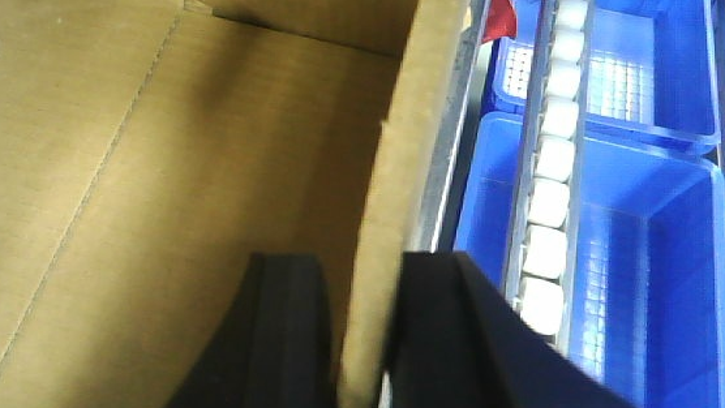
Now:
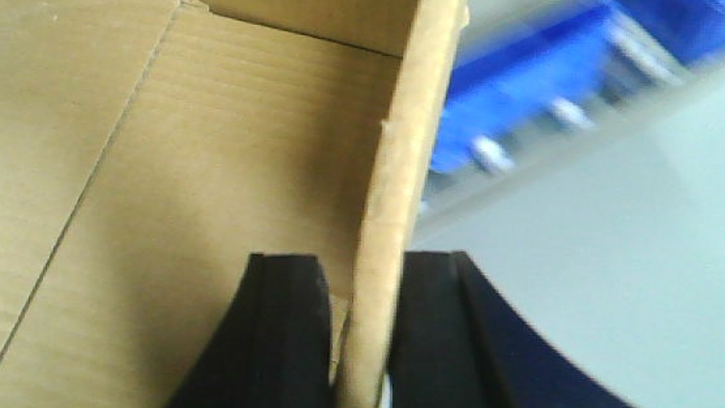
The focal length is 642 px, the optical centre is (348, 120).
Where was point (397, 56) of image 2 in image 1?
[397, 57]
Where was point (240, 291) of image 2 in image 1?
on the gripper
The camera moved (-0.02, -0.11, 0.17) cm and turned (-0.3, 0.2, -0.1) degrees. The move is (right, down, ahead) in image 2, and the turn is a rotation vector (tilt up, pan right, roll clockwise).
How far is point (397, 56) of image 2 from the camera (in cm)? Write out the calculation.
Match in image 1: (397, 57)
Lens distortion: small
Without the rotation = (397, 57) rotated by (0.3, -0.2, 0.1) degrees = (395, 54)
Disparity in x = 395 - 397 = -2 px, too small to triangulate
Depth by eye: about 32.4 cm
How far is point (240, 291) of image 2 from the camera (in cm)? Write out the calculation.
Match in image 1: it moves with the camera, so can't triangulate
Depth by eye: about 9.8 cm
